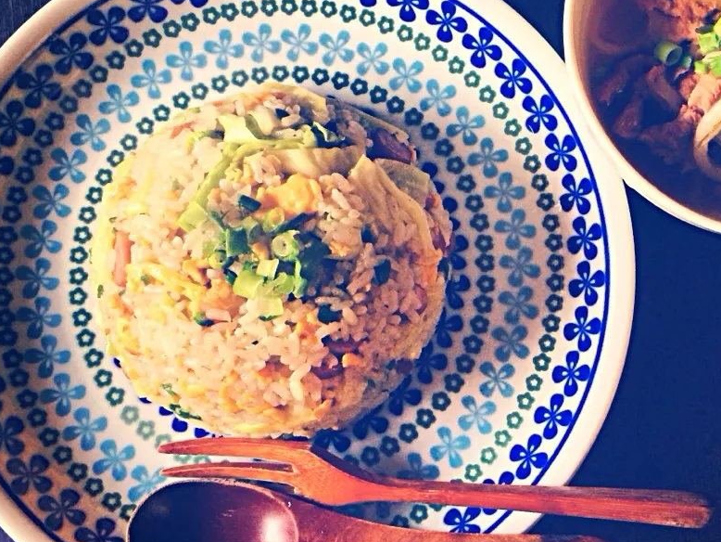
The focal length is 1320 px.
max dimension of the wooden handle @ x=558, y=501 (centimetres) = 12.2
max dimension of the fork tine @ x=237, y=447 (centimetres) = 5.4
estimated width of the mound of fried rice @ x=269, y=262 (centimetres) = 12.4
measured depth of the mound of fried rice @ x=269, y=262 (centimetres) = 44.3
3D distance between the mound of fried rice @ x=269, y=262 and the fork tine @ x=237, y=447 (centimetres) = 7.6
